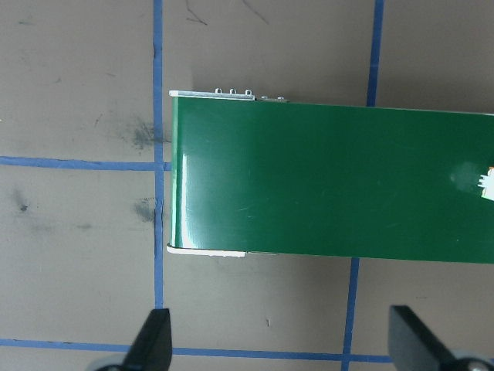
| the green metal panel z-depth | 35.0 cm |
